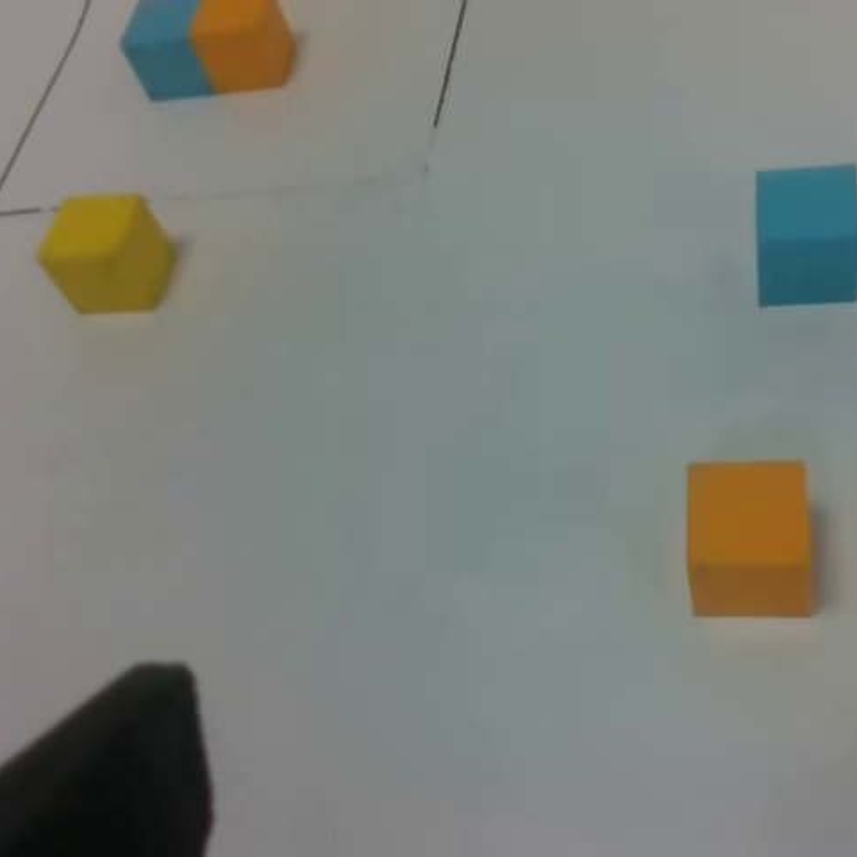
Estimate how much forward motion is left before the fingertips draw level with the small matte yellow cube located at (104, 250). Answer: 15.1 inches
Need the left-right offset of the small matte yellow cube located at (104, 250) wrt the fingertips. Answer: 7.2 inches to the left
